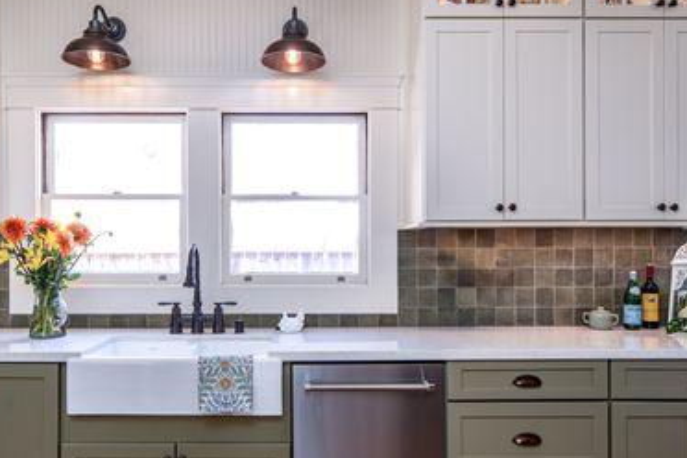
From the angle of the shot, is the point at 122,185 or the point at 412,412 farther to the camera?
the point at 122,185

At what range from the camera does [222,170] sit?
120 inches

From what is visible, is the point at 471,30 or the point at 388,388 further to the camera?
the point at 471,30

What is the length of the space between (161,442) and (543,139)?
208 centimetres

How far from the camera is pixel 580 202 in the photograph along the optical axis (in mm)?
2790

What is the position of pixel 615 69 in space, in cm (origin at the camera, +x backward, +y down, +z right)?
(-282, -71, 121)

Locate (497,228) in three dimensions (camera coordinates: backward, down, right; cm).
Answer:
(-311, 0, 77)

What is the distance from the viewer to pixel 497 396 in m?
2.40

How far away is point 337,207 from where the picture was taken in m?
3.10

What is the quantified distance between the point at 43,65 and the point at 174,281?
4.10 ft

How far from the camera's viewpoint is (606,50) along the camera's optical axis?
282 centimetres

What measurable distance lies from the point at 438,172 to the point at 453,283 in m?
0.64

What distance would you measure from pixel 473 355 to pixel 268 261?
1.16 meters

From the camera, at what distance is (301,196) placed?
10.1ft

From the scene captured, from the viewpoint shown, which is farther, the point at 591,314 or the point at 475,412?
the point at 591,314

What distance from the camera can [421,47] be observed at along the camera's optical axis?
9.15ft

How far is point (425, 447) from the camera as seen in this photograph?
235 cm

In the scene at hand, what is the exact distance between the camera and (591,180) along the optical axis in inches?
110

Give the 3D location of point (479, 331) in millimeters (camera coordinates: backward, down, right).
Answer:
(-2908, 493, 643)

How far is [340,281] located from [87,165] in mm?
1422

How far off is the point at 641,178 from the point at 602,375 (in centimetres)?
94
